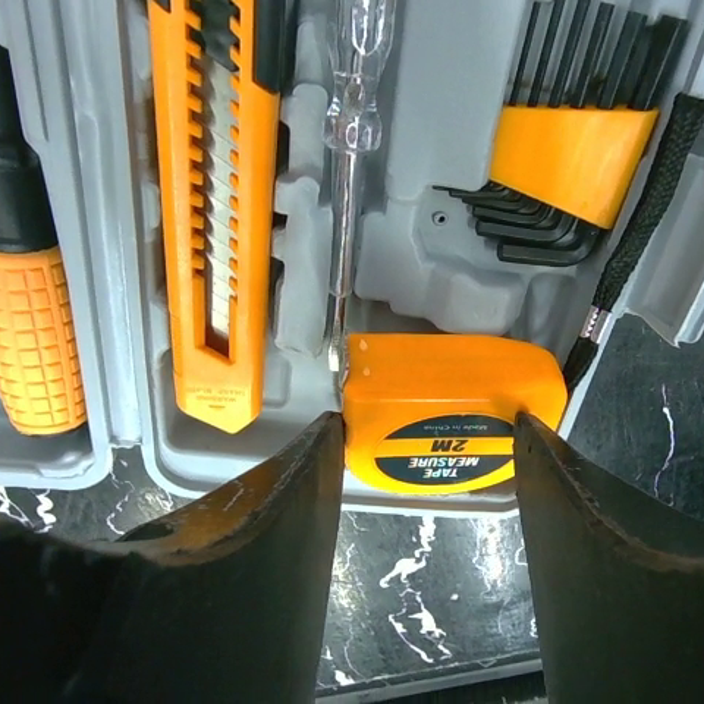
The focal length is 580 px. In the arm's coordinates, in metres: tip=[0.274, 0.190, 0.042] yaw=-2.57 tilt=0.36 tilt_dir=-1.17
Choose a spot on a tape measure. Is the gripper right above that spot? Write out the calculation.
Tape measure: at (455, 415)
Where the gripper would land: (431, 430)
Error right in the picture ≈ 0.006 m
Error up in the picture ≈ 0.004 m
Picture right, in the arm's axes = (cos(yaw), sin(yaw)) = (cos(-2.57), sin(-2.57)) = (-0.841, -0.541)
Picture up, in the arm's axes = (-sin(yaw), cos(yaw)) = (0.541, -0.841)
Move = error right · picture right + error up · picture up = 0.006 · (-0.841, -0.541) + 0.004 · (0.541, -0.841) = (-0.003, -0.007) m
Goal = tip + move = (0.274, 0.190) + (-0.003, -0.007) = (0.271, 0.183) m
Distance to move = √((-0.003)² + (-0.007)²) = 0.008 m
Lined up (within 0.02 m)? 0.008 < 0.02, so yes
